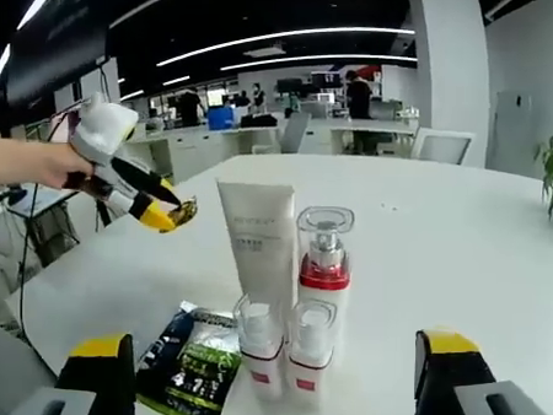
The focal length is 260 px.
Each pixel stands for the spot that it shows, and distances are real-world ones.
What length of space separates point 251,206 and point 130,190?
19.8 cm

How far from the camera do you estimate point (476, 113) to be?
6.682 ft

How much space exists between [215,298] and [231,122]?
280.7 cm

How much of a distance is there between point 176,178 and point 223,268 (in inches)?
115.36

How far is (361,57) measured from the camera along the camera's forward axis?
4911mm

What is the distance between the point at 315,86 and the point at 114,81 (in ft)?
13.103

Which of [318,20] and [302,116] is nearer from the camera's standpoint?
[302,116]

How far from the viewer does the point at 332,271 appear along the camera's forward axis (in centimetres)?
17.8

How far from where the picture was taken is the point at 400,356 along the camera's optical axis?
22.6 cm

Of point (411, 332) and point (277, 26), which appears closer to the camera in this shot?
point (411, 332)

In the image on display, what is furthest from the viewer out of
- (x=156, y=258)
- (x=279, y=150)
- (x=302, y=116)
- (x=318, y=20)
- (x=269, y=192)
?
(x=318, y=20)

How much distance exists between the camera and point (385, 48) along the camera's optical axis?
183.71 inches

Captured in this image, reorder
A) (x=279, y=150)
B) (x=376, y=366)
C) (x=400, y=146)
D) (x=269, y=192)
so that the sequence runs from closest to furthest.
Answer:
(x=269, y=192), (x=376, y=366), (x=279, y=150), (x=400, y=146)

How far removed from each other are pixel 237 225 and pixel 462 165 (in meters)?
1.492

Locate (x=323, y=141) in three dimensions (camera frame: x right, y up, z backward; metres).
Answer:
(0.449, 0.629, -2.400)

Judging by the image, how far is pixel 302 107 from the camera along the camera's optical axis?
3510 millimetres

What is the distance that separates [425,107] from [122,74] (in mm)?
5807

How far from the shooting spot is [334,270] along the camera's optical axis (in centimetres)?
17.8

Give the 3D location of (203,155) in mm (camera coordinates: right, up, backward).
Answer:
(-825, 598, -2833)

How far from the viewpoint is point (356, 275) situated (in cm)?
37.1

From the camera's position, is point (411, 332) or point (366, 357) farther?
point (411, 332)

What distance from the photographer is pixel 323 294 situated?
17.8 cm

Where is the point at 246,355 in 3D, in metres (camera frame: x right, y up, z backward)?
(-0.022, -0.110, -0.171)
